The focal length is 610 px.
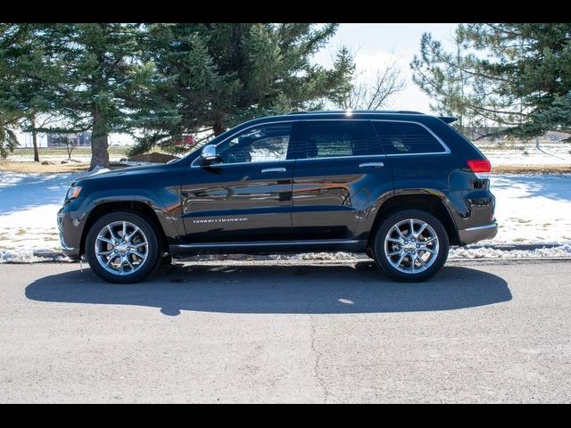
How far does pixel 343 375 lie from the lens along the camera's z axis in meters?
4.12

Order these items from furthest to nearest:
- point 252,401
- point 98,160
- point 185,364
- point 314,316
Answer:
1. point 98,160
2. point 314,316
3. point 185,364
4. point 252,401

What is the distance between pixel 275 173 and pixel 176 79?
1584cm

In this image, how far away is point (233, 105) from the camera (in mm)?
22344

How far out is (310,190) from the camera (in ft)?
22.9

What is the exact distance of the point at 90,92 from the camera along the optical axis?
19750 mm

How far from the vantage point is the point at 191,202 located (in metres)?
7.03

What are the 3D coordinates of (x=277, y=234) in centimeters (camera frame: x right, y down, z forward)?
(-10, 23, 705)

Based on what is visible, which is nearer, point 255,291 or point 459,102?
point 255,291

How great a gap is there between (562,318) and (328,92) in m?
19.0

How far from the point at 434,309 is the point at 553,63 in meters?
17.8

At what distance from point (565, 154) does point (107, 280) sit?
37364mm

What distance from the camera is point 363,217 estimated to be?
6.95m

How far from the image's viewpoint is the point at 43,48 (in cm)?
2048

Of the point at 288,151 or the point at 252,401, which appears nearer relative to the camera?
the point at 252,401

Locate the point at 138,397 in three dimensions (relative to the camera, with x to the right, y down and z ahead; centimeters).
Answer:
(-92, 115, 380)

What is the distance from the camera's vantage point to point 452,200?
22.8 ft

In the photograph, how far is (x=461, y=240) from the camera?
705 cm

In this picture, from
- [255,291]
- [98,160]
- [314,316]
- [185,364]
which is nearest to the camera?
[185,364]

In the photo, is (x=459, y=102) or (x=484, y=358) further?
(x=459, y=102)

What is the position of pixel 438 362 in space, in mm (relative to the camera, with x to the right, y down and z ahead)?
(1093, 1061, 4348)

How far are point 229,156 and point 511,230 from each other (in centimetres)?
503

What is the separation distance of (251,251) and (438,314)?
236cm
